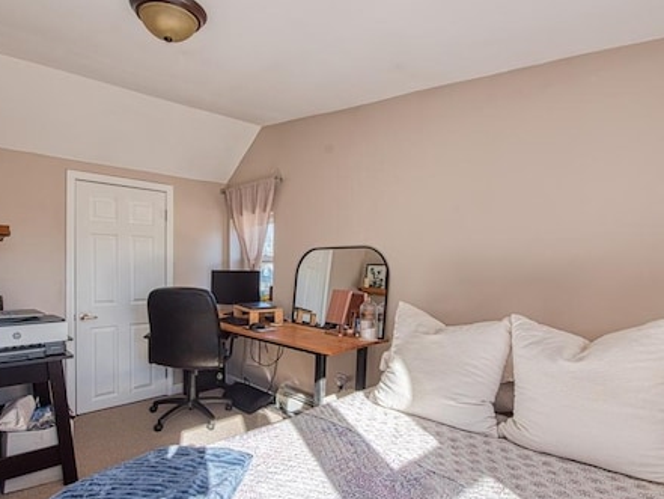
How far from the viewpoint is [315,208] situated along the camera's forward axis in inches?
129

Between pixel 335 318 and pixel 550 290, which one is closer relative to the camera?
pixel 550 290

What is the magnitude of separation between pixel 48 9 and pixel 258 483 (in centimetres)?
219

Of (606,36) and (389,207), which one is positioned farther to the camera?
(389,207)

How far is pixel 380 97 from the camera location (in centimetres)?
286

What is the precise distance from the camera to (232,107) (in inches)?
123

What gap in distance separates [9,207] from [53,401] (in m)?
1.55

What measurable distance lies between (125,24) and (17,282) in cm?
202

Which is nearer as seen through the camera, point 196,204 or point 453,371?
point 453,371

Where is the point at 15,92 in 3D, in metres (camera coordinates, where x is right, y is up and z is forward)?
(-2.04, 1.01, 2.47)

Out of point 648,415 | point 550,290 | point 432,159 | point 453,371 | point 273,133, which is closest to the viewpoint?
point 648,415

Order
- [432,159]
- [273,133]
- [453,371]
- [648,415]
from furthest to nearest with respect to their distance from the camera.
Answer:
1. [273,133]
2. [432,159]
3. [453,371]
4. [648,415]

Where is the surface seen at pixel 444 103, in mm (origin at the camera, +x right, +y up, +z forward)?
(678, 896, 2647)

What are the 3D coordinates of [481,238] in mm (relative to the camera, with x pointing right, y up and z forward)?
(846, 54, 2463)

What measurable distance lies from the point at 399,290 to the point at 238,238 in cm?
178

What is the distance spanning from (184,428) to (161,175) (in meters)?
2.20

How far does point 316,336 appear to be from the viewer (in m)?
2.87

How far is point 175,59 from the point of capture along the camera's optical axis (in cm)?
231

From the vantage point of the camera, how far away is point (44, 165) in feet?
9.54

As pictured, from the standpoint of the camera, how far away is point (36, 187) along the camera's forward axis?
287 centimetres

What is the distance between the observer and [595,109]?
2.17 metres

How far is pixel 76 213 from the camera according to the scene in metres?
3.07

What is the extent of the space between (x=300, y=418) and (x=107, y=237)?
2.49 metres
